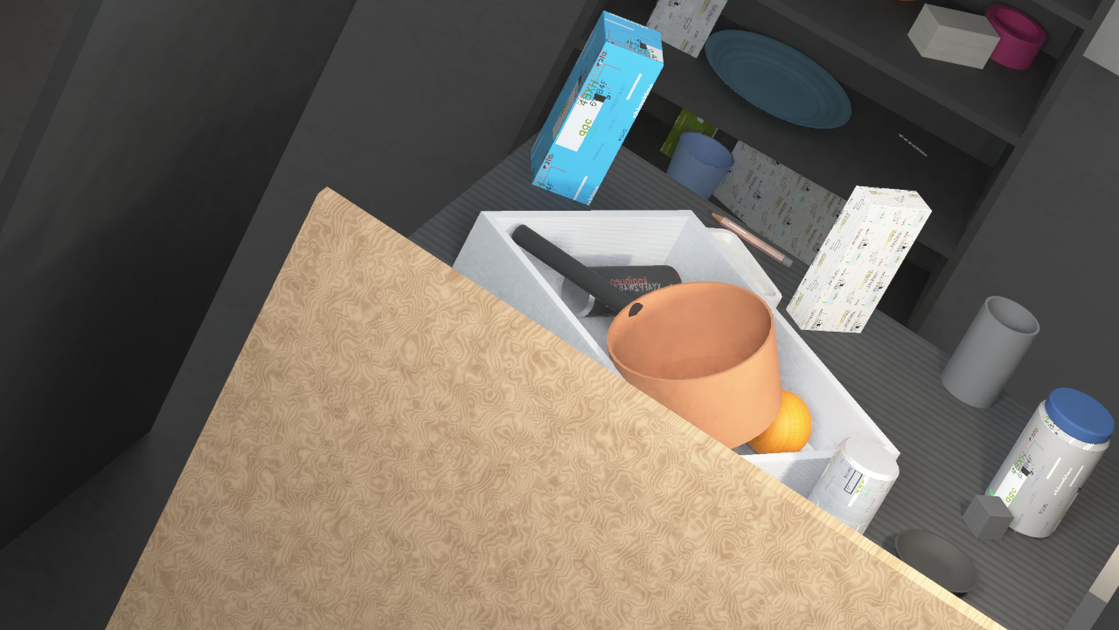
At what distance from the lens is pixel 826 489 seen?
3.964 meters

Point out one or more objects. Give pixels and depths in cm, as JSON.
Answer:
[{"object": "pot", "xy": [687, 346], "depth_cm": 410.4}, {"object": "jar", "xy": [1052, 460], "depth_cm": 416.1}]

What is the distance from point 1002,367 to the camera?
4370 millimetres

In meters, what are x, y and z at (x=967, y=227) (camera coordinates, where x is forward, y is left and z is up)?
(5.752, -0.591, 0.126)

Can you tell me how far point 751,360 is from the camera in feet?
12.931

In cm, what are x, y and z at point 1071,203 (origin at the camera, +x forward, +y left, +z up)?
(659.9, -85.1, 18.5)

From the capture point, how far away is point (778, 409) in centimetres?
401.9

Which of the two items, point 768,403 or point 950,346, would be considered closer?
point 768,403

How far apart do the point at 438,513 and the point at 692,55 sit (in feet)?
7.198

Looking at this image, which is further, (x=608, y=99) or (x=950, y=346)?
(x=950, y=346)

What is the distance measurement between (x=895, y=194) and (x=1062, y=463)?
36.8 centimetres

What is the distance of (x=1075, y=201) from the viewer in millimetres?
6611

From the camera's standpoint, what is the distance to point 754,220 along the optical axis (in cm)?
600.1

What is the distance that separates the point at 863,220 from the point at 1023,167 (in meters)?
2.384

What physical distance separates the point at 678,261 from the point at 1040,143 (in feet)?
8.282

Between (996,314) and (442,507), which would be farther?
(996,314)

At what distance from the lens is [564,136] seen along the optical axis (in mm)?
4336

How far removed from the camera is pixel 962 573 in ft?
13.398
